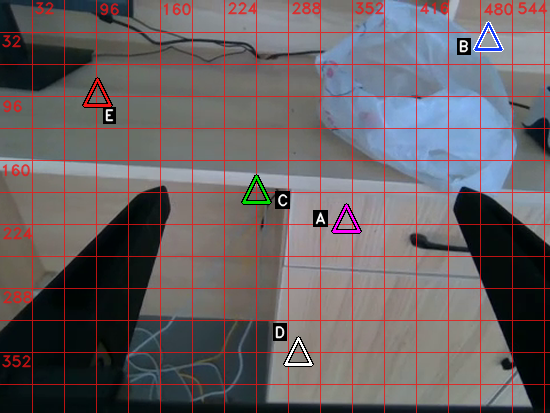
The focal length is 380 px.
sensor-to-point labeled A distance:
47.5 cm
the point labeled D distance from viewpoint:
65.7 cm
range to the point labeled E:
60.2 cm
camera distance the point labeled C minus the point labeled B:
24.9 cm
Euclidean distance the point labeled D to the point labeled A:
30.4 cm
